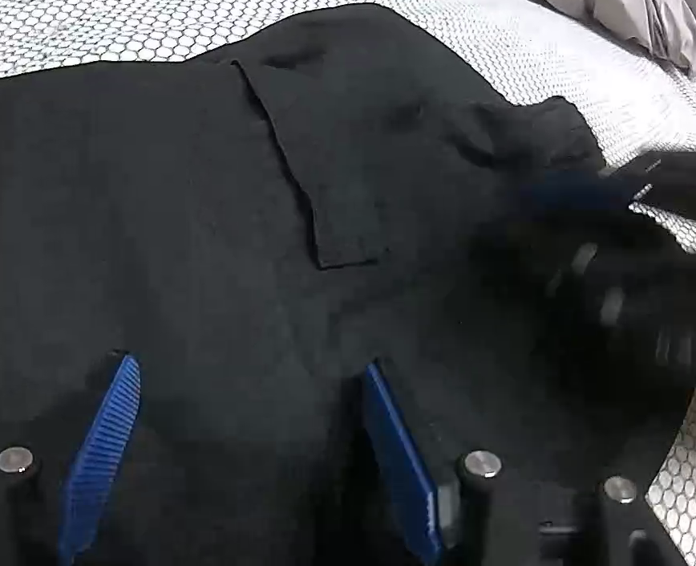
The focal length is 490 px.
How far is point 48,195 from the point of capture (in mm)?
138

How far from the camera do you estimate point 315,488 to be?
11.9 cm

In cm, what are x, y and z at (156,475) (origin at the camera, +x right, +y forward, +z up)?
(-4.4, 10.8, -4.8)

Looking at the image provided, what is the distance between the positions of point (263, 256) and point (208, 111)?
6.9 centimetres

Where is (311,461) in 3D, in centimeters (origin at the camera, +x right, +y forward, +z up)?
(-0.8, 12.2, -4.6)

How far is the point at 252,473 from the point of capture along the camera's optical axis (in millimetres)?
117

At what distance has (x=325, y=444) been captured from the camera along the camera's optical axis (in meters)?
0.126

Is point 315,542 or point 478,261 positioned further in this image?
point 478,261

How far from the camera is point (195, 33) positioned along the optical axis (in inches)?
10.63

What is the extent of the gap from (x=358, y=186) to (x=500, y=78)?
26.2 cm

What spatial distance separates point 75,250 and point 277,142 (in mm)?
88

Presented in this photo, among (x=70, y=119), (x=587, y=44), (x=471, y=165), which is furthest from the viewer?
(x=587, y=44)

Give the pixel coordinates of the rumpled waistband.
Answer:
[536,128]

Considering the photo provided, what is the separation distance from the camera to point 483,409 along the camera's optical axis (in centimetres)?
15.4

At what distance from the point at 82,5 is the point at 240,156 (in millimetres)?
210

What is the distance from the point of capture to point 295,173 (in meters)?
0.176

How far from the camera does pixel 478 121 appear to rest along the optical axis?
0.221 meters

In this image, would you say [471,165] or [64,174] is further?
[471,165]
